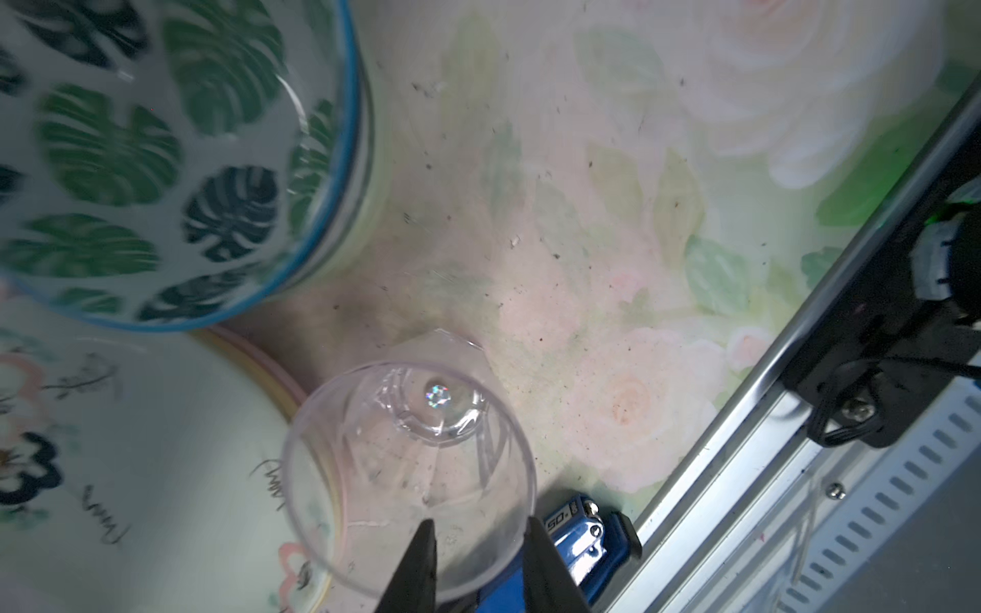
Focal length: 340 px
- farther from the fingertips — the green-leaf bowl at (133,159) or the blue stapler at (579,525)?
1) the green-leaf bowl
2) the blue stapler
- 1)
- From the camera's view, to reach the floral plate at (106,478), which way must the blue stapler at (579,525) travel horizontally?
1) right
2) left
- 2)
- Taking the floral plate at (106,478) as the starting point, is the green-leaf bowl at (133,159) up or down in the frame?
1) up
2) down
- 1)
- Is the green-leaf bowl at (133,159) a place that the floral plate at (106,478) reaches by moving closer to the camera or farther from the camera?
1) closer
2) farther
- 1)
